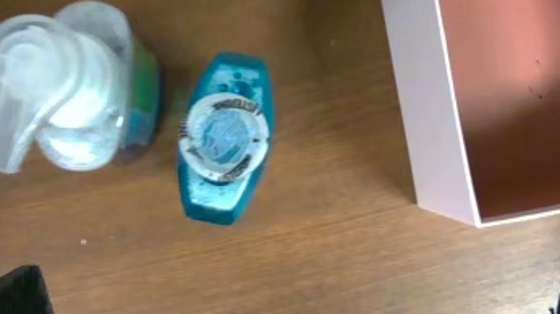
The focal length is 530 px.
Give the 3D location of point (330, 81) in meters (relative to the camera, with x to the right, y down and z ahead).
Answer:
(0.036, -0.053, 0.364)

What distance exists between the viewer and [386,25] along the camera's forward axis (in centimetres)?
36.4

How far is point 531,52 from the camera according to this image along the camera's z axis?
37.5 centimetres

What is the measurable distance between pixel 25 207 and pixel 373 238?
0.23 m

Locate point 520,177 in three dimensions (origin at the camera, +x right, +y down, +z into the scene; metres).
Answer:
(0.174, 0.015, 0.373)

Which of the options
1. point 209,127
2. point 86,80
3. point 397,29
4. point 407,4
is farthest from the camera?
point 397,29

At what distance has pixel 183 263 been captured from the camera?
35.9cm

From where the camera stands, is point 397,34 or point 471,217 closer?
point 471,217

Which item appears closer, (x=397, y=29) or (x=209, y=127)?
(x=209, y=127)

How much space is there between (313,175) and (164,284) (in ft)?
0.40

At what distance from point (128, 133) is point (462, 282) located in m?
0.25

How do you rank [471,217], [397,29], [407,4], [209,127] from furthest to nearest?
[397,29] > [407,4] > [471,217] > [209,127]

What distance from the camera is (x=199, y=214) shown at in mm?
239

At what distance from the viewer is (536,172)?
1.227ft

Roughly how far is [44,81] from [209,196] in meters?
0.08

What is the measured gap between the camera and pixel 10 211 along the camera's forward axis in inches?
13.77

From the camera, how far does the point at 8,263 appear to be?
0.35 m

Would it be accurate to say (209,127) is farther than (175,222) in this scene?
No

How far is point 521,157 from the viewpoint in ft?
1.23

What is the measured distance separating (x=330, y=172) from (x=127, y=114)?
0.15 meters

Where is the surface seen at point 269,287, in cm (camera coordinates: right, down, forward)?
(-0.6, 8.7, 36.4)

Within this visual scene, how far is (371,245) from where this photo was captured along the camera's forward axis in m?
0.37

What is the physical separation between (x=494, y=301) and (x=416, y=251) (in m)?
0.07
